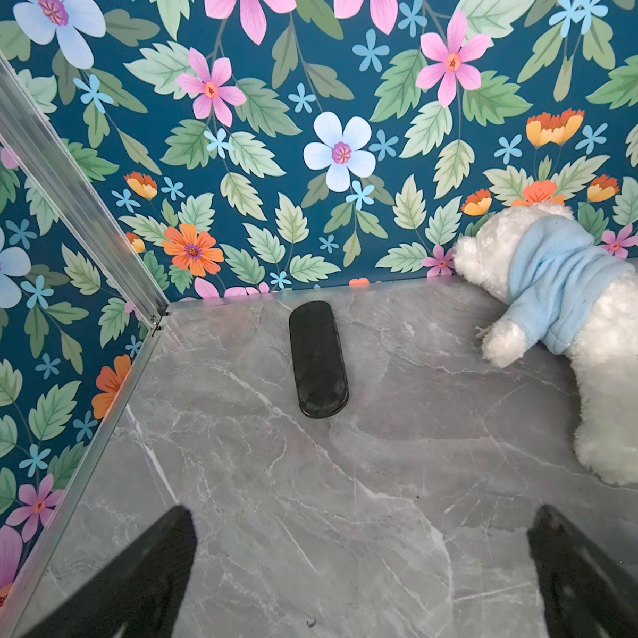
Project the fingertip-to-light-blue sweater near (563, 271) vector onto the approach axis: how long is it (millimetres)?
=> approx. 280 mm
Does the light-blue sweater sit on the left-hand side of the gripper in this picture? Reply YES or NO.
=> NO
